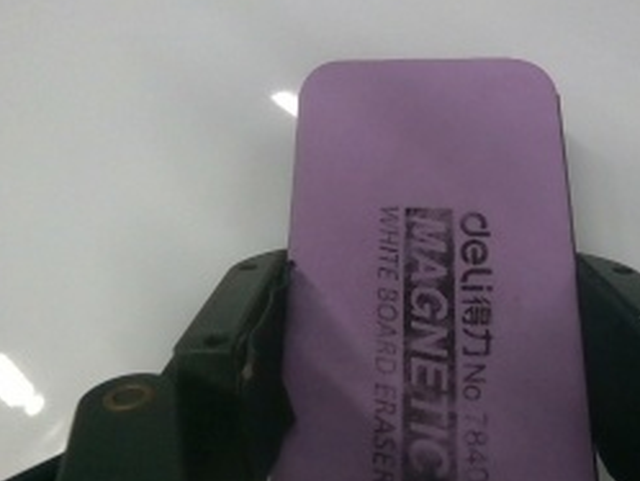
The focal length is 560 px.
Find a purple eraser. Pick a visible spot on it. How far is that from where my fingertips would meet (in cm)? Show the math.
Where the fingertips would meet: pixel (415, 299), depth ≈ 11.2 cm
Purple eraser: pixel (435, 479), depth ≈ 7.7 cm
Ahead = object depth - fingertip depth = 7.7 - 11.2 = -3.5 cm
Right of the fingertips ≈ 0.0 cm
Down from the fingertips ≈ 2.3 cm
Distance = √(ahead² + right² + down²) = √((-3.5)² + 0.0² + 2.3²) = 4.2 cm
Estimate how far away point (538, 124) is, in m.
0.091
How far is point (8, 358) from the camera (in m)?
0.125
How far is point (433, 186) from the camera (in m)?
0.089
